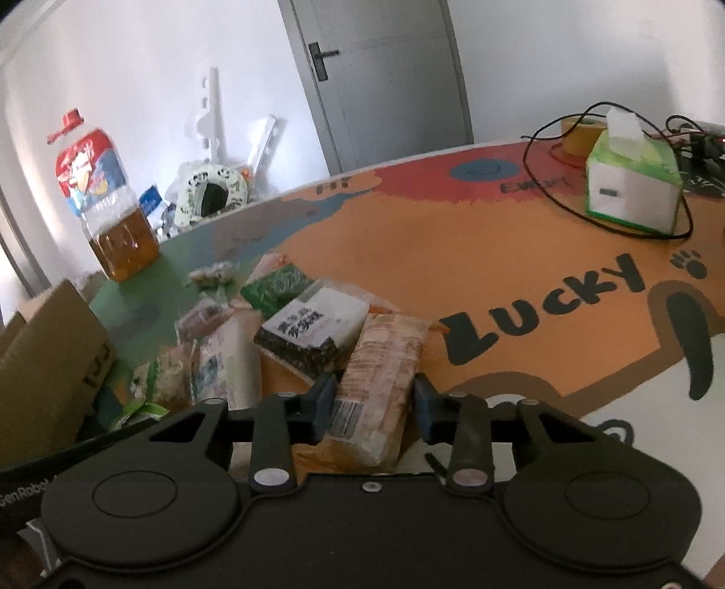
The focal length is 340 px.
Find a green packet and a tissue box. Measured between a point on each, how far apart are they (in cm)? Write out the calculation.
Green packet: at (270, 293), depth ≈ 23.8 cm
Tissue box: at (633, 193), depth ≈ 22.2 cm
Offset in the image plane ≈ 31.7 cm
Depth offset = 23.8 - 22.2 = 1.6 cm
Total distance = √(offset in the image plane² + depth offset²) = √(31.7² + 1.6²) = 31.7 cm
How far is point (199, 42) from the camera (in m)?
1.241
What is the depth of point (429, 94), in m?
1.614
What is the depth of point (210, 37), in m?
1.243
